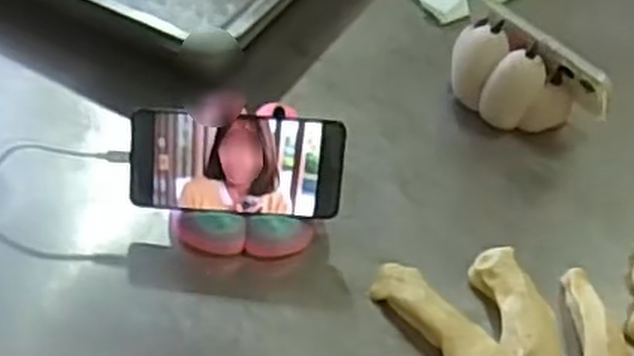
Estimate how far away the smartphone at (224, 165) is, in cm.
65.6
